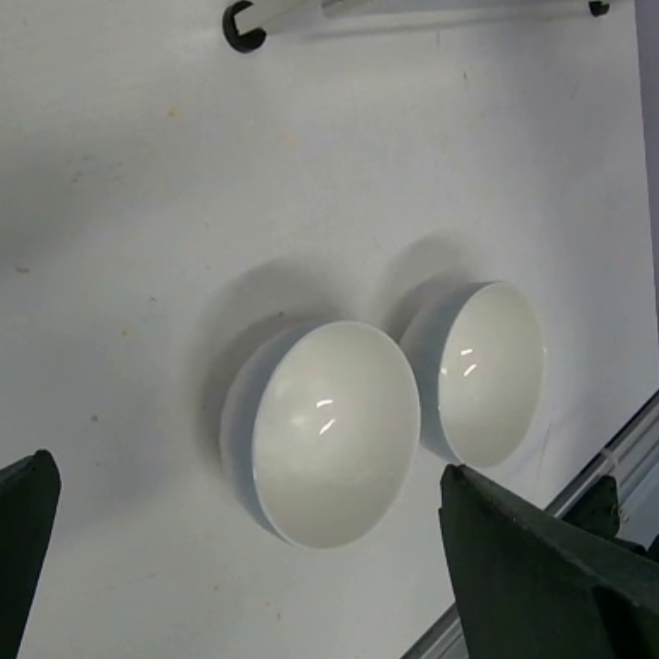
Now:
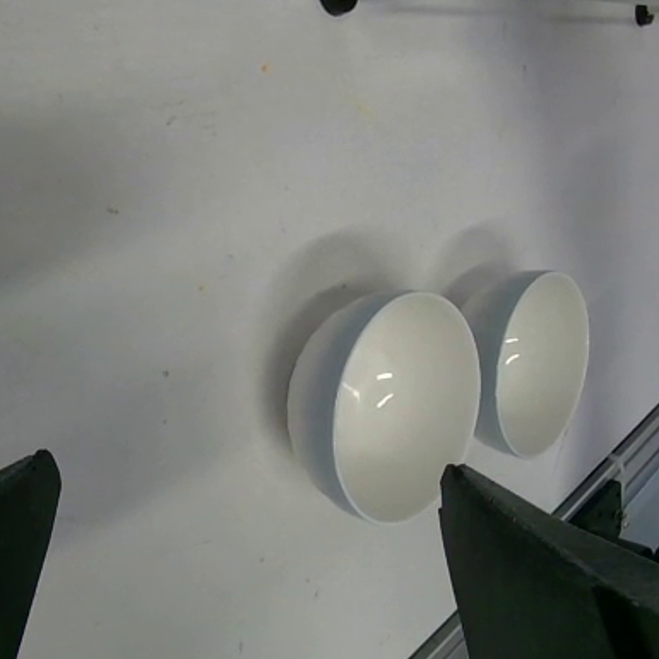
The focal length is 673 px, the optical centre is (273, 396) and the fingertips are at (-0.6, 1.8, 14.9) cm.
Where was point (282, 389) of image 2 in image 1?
[216, 424]
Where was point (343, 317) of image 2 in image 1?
[266, 351]
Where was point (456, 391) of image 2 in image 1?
[392, 411]
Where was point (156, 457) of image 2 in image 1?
[91, 500]
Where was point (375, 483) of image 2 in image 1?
[308, 513]
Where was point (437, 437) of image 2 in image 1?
[379, 457]
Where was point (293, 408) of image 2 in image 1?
[224, 443]
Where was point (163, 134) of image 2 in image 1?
[69, 191]
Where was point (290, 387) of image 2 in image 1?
[221, 422]
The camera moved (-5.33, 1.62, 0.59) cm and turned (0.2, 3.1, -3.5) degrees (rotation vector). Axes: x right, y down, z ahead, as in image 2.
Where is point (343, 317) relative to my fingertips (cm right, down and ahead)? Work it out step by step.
Same point in image 1: (266, 351)
Lens distortion: small
Without the rotation = (266, 351) rotated by (-0.2, -3.1, 3.5) degrees = (232, 352)
Shift in x = 232 - 343 = -111 px
Pixels from centre = 232 - 273 = -41 px
Depth = (focal length × move right - pixels from centre × move ahead) / shift = (673 × (-5.33) - (-41) × 0.59) / (-111) = (-3587.09 - (-24.19)) / (-111) = -3562.9 / (-111) = 32.1 cm
Right of the camera = (x - centre x) × depth / focal length = (343 - 273) × 32.1 / 673 = 3.3 cm
Down from the camera = (y - centre y) × depth / focal length = (317 - 396) × 32.1 / 673 = -3.8 cm
Offset = (right, down, depth) - fingertips = (3.3, -3.8, 32.1) - (-0.6, 1.8, 14.9) = (3.9, -5.6, 17.2) cm
Is that point where the fingertips would close? no
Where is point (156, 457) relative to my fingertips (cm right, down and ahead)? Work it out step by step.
Same point in image 1: (91, 500)
Lens distortion: small
Without the rotation = (91, 500) rotated by (-0.2, -3.1, 3.5) degrees = (45, 492)
Shift in x = 45 - 156 = -111 px
Pixels from centre = 45 - 273 = -228 px
Depth = (focal length × move right - pixels from centre × move ahead) / shift = (673 × (-5.33) - (-228) × 0.59) / (-111) = (-3587.09 - (-134.52)) / (-111) = -3452.57 / (-111) = 31.1 cm
Right of the camera = (x - centre x) × depth / focal length = (156 - 273) × 31.1 / 673 = -5.4 cm
Down from the camera = (y - centre y) × depth / focal length = (457 - 396) × 31.1 / 673 = 2.8 cm
Offset = (right, down, depth) - fingertips = (-5.4, 2.8, 31.1) - (-0.6, 1.8, 14.9) = (-4.8, 1.0, 16.2) cm
Is that point where the fingertips would close? no
